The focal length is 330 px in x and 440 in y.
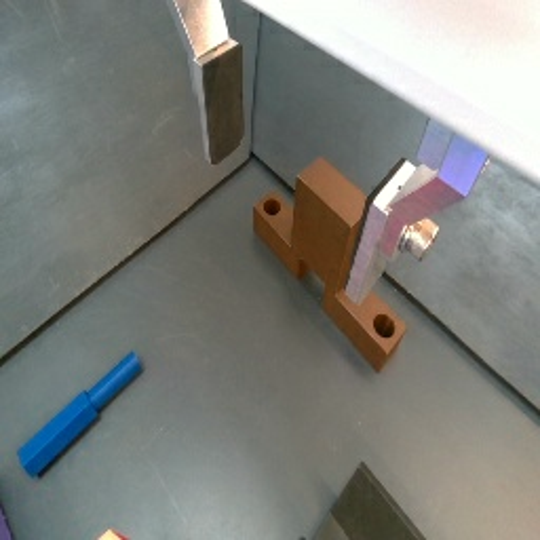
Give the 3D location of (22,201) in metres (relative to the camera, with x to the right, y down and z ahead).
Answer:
(-0.228, -0.050, 0.308)

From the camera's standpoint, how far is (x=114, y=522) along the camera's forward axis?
0.251m

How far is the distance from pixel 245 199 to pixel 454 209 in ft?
0.754

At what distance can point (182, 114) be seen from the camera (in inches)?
15.24

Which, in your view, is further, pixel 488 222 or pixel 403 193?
pixel 488 222

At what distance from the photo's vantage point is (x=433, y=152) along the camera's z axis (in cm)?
9.5

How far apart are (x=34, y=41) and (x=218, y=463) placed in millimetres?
335

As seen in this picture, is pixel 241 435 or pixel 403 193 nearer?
pixel 403 193

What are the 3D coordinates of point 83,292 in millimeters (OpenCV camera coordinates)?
(-191, 16, 347)

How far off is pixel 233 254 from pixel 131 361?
13.7 centimetres

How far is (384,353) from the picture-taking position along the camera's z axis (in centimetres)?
28.6

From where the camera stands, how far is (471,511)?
0.255 meters

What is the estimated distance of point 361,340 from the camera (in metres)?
0.306

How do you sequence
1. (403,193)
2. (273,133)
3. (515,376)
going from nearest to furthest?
(403,193) < (515,376) < (273,133)

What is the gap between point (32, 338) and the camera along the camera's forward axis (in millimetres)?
322

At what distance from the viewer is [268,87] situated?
1.410 feet

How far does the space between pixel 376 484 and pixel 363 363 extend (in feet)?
0.314

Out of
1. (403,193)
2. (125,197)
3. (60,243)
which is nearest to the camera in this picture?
(403,193)

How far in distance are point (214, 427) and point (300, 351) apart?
0.096 metres

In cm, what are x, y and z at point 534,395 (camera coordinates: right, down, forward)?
(23.6, 8.0, 28.5)

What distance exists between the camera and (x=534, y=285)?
28.6 centimetres

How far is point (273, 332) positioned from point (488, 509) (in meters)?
0.204

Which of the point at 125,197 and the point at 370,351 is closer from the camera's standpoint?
the point at 370,351
